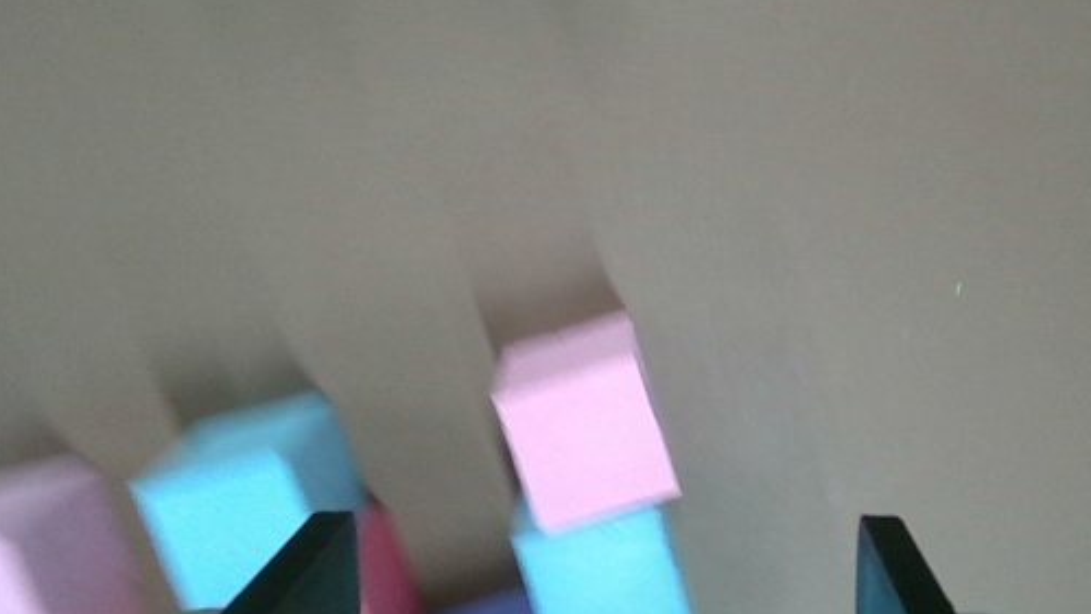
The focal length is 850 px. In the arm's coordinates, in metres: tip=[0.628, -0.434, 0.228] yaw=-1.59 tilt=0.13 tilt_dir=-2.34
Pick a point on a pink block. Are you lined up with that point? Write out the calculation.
Pink block: pixel (573, 403)
Going straight down, the gripper lands at: (591, 291)
Offset right in the picture ≈ -0.008 m
Offset up in the picture ≈ -0.029 m
Picture right, in the arm's axes = (cos(yaw), sin(yaw)) = (cos(-1.59), sin(-1.59)) = (-0.019, -1.000)
Picture up, in the arm's axes = (-sin(yaw), cos(yaw)) = (1.000, -0.019)
Move = offset right · picture right + offset up · picture up = -0.008 · (-0.019, -1.000) + (-0.029) · (1.000, -0.019) = (-0.029, 0.009) m
Target = tip + move = (0.628, -0.434) + (-0.029, 0.009) = (0.599, -0.425) m
Length of the move = √((-0.029)² + 0.009²) = 0.030 m
Lined up (within 0.02 m)? 0.030 ≥ 0.02, so no
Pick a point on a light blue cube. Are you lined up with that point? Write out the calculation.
Light blue cube: pixel (602, 582)
Going straight down, the gripper lands at: (591, 291)
Offset right in the picture ≈ 0.000 m
Offset up in the picture ≈ -0.111 m
Picture right, in the arm's axes = (cos(yaw), sin(yaw)) = (cos(-1.59), sin(-1.59)) = (-0.019, -1.000)
Picture up, in the arm's axes = (-sin(yaw), cos(yaw)) = (1.000, -0.019)
Move = offset right · picture right + offset up · picture up = 0.000 · (-0.019, -1.000) + (-0.111) · (1.000, -0.019) = (-0.111, 0.002) m
Target = tip + move = (0.628, -0.434) + (-0.111, 0.002) = (0.517, -0.432) m
Length of the move = √((-0.111)² + 0.002²) = 0.111 m
Lined up (within 0.02 m)? 0.111 ≥ 0.02, so no
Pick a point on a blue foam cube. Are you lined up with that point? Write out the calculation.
Blue foam cube: pixel (248, 475)
Going straight down, the gripper lands at: (591, 291)
Offset right in the picture ≈ -0.138 m
Offset up in the picture ≈ -0.055 m
Picture right, in the arm's axes = (cos(yaw), sin(yaw)) = (cos(-1.59), sin(-1.59)) = (-0.019, -1.000)
Picture up, in the arm's axes = (-sin(yaw), cos(yaw)) = (1.000, -0.019)
Move = offset right · picture right + offset up · picture up = -0.138 · (-0.019, -1.000) + (-0.055) · (1.000, -0.019) = (-0.052, 0.139) m
Target = tip + move = (0.628, -0.434) + (-0.052, 0.139) = (0.576, -0.295) m
Length of the move = √((-0.052)² + 0.139²) = 0.148 m
Lined up (within 0.02 m)? 0.148 ≥ 0.02, so no
